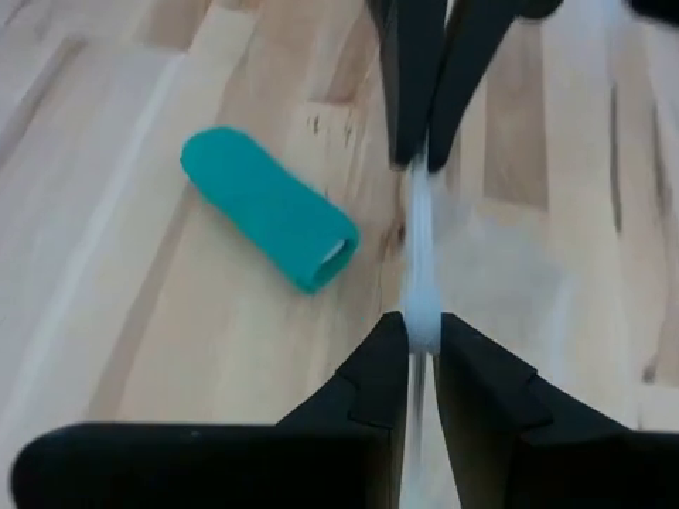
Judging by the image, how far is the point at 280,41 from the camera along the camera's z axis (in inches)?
13.84

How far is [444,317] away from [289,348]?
159 mm

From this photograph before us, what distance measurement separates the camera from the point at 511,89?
0.340 m

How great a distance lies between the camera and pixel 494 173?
0.304 metres

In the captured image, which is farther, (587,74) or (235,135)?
(587,74)

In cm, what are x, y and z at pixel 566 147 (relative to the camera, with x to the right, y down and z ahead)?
(16.2, -7.6, 31.7)

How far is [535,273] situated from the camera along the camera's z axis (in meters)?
0.272

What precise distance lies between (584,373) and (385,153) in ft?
0.597

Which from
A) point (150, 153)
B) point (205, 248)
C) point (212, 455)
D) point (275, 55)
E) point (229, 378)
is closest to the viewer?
point (212, 455)

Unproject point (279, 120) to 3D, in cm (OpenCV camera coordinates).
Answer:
(-4.1, -9.1, 31.6)

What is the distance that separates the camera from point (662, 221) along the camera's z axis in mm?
292

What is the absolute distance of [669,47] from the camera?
372 millimetres

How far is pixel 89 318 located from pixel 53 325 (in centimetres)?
1.8

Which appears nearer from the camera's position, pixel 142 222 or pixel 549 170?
pixel 142 222

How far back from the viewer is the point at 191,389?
0.235 meters

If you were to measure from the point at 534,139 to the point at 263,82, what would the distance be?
198 millimetres

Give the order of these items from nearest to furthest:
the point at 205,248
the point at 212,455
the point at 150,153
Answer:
the point at 212,455 → the point at 205,248 → the point at 150,153

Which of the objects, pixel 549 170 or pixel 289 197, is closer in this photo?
pixel 289 197

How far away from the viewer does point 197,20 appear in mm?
357

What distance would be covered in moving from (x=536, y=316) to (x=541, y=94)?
18.1 centimetres

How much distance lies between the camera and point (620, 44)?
371 mm

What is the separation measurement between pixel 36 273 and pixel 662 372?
14.00 inches

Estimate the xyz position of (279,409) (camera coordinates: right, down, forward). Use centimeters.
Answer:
(-3.0, 7.8, 23.2)
